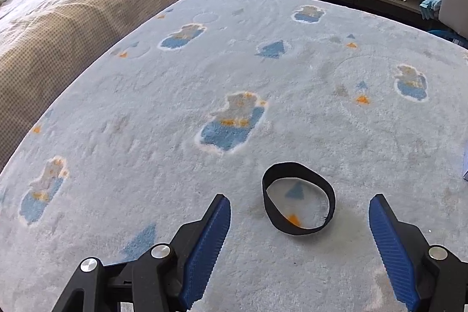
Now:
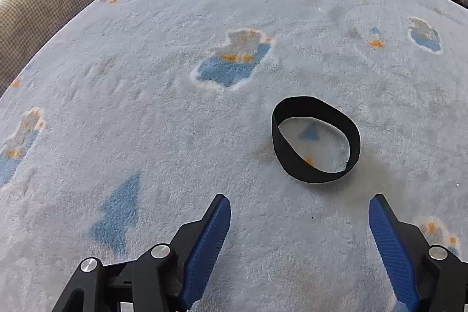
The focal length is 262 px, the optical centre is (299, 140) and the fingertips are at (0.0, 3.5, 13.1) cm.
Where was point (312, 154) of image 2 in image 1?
[296, 211]
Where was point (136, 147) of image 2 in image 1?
[151, 202]
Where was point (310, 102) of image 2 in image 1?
[294, 167]
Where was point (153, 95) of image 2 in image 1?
[163, 157]
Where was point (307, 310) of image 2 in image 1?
out of view
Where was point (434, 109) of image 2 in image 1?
[413, 161]
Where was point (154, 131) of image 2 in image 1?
[166, 189]
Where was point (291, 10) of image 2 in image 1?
[284, 70]
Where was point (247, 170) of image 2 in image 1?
[242, 224]
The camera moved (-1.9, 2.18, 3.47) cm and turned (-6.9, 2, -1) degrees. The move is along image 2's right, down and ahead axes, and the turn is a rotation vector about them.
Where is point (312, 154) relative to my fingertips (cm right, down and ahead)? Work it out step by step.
In image 1: (296, 211)
Lens distortion: small
Without the rotation = (296, 211) rotated by (6.9, -2, 1) degrees = (286, 178)
Shift in x = 286 - 312 = -26 px
Pixels from centre = 286 - 299 = -13 px
Depth = (focal length × move right - pixels from centre × move ahead) / shift = (262 × (-1.9) - (-13) × 3.47) / (-26) = (-497.8 - (-45.11)) / (-26) = -452.69 / (-26) = 17.4 cm
Right of the camera = (x - centre x) × depth / focal length = (312 - 299) × 17.4 / 262 = 0.9 cm
Down from the camera = (y - centre y) × depth / focal length = (154 - 140) × 17.4 / 262 = 0.9 cm
From the fingertips = (right, down, depth) - fingertips = (0.9, 0.9, 17.4) - (0.0, 3.5, 13.1) = (0.9, -2.6, 4.3) cm
Between the fingers? no
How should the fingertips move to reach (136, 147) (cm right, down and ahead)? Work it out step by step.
In image 1: (151, 202)
Lens distortion: too large to triangulate
Depth by eye ≈ 15.3 cm
Right of the camera ≈ -11.1 cm
Down from the camera ≈ 0.5 cm
From the fingertips = (right, down, depth) - fingertips = (-11.1, 0.5, 15.3) - (0.0, 3.5, 13.1) = (-11.1, -3.0, 2.2) cm
Between the fingers? no
